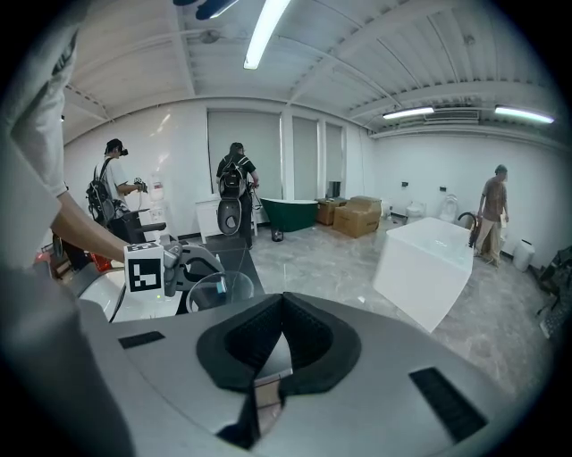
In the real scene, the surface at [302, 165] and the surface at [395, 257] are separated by 2.73 m, point to point.
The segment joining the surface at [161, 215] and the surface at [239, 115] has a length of 2.35 m.
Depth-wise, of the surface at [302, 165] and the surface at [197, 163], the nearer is the surface at [197, 163].
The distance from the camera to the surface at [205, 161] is 2.15 m.
